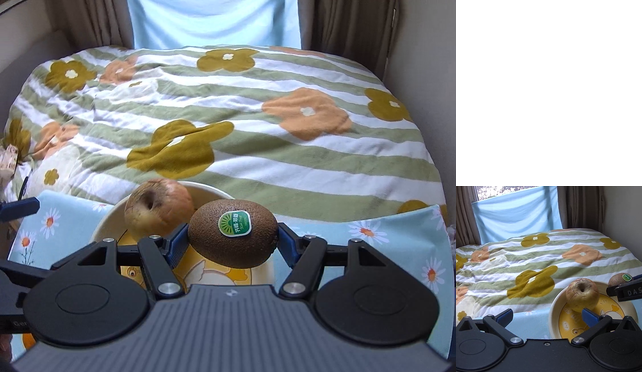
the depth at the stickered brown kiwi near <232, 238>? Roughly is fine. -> Around 11 cm.
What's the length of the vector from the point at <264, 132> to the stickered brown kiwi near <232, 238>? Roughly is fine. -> The distance is about 46 cm.
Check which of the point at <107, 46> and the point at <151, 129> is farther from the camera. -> The point at <107, 46>, it's more distant.
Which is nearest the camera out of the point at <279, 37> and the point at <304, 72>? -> Should be the point at <304, 72>.
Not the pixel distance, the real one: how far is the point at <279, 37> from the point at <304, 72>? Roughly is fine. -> roughly 58 cm
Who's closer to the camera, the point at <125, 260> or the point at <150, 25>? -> The nearer one is the point at <125, 260>.
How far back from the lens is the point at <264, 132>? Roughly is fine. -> It's roughly 55 cm from the lens.
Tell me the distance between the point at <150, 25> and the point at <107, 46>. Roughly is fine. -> Around 33 cm.
